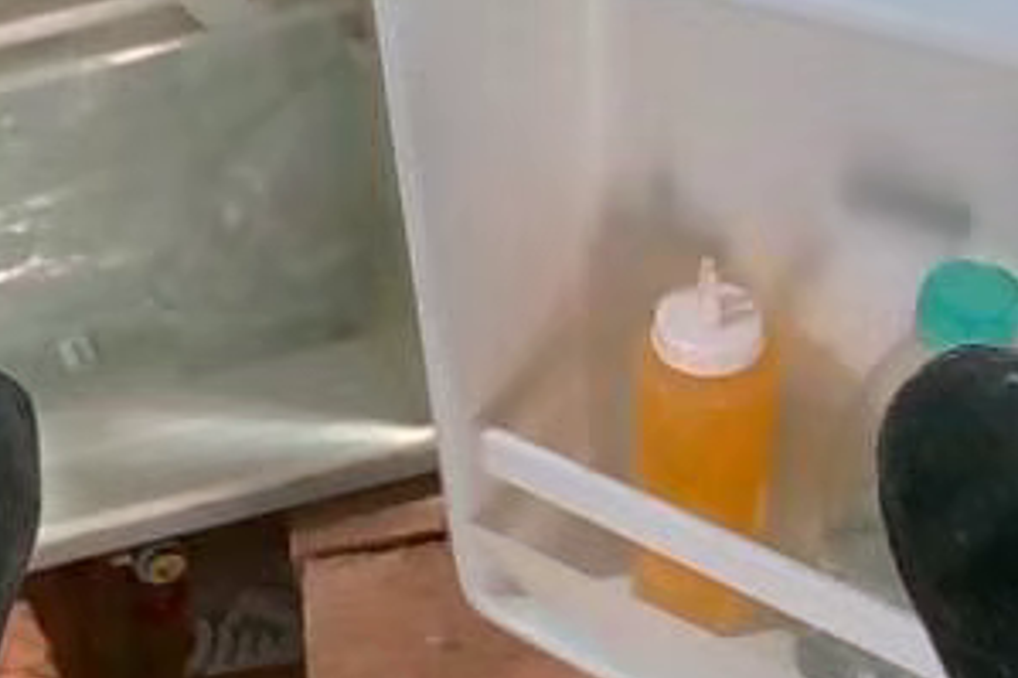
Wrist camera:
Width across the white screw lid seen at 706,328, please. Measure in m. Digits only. 0.038
